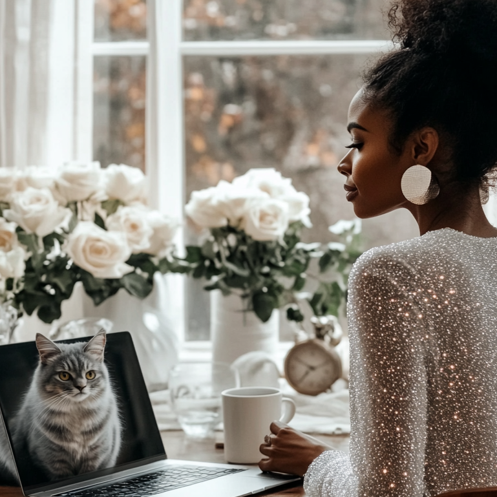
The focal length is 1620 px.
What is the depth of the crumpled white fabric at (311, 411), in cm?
287.7
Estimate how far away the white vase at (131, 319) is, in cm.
300.5
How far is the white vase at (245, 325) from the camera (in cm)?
304.6
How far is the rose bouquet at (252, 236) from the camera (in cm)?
299.2
